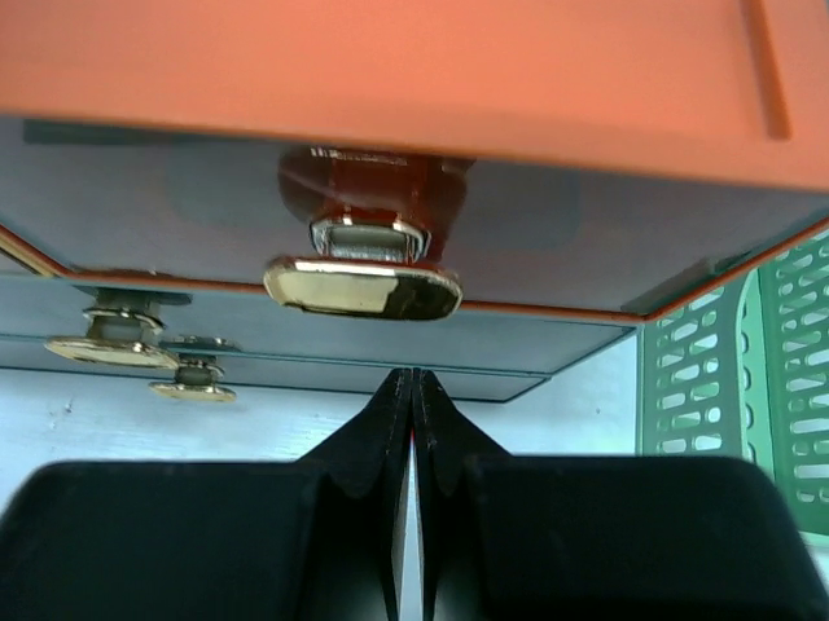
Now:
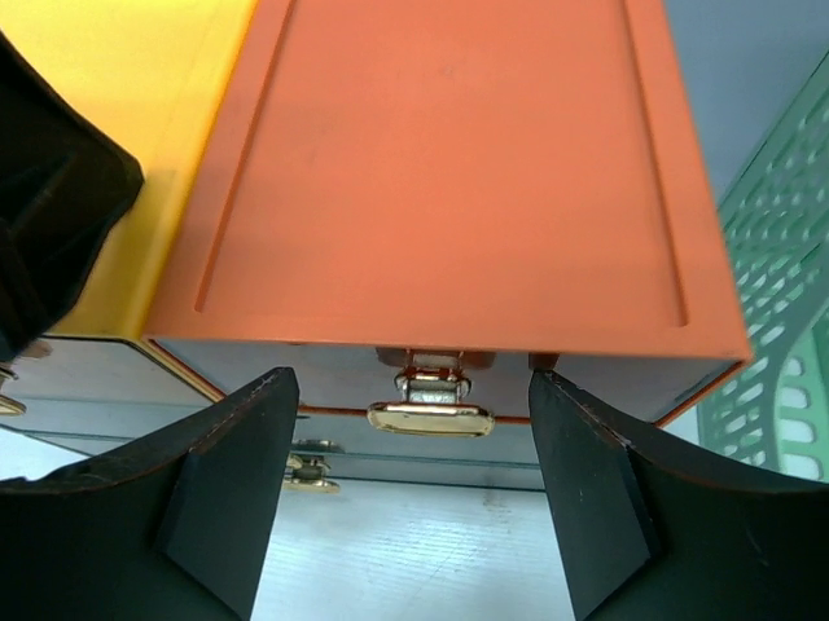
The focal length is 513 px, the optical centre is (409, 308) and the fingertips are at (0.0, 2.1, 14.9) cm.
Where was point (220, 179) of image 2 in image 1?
out of view
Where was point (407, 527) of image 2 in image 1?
[317, 439]
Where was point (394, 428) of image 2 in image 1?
[306, 306]
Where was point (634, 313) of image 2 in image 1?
[703, 112]
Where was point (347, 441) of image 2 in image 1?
[247, 338]
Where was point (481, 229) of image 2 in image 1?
out of view
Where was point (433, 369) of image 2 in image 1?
[370, 209]
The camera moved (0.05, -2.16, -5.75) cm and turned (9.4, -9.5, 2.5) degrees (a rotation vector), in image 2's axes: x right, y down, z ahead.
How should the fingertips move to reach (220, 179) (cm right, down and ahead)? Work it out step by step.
Same point in image 1: out of view, so can't triangulate
Estimated depth ≈ 16.7 cm
Right of the camera = (x − centre x) × depth ÷ focal length = (220 − 409) × 16.7 ÷ 513 = -6.2 cm
Down from the camera = (y − centre y) × depth ÷ focal length = (179 − 308) × 16.7 ÷ 513 = -4.2 cm
Offset = (right, down, depth) − fingertips = (-6.2, -4.2, 16.7) − (0.0, 2.1, 14.9) = (-6.2, -6.3, 1.8) cm
Between the fingers? no
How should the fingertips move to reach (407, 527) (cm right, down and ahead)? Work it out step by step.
Same point in image 1: (317, 439)
Lens distortion: small
With the camera's turn undone = (317, 439) rotated by (-9.4, 9.5, -2.5) degrees = (408, 533)
Disparity in y = 533 − 527 = 6 px, too small to triangulate
Estimated depth ≈ 32.9 cm
Right of the camera ≈ -0.2 cm
Down from the camera ≈ 14.2 cm
Offset = (right, down, depth) − fingertips = (-0.2, 14.2, 32.9) − (0.0, 2.1, 14.9) = (-0.2, 12.1, 18.0) cm
Between the fingers? no
